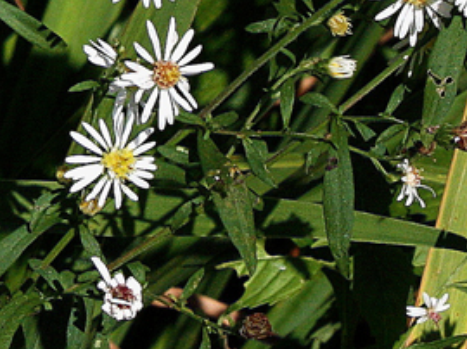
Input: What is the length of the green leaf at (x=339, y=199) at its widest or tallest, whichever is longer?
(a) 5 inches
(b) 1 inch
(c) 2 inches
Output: (b)
